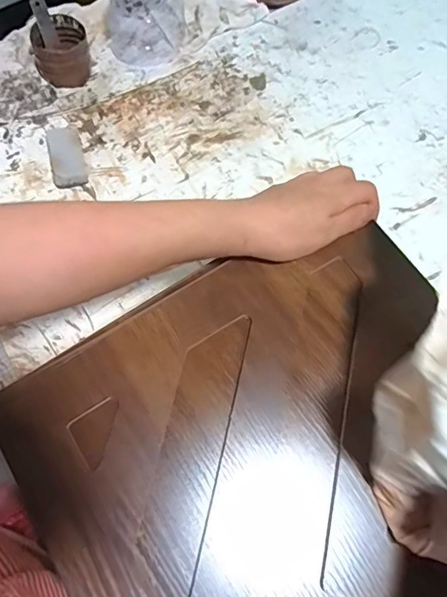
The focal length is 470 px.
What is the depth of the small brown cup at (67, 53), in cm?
57.2
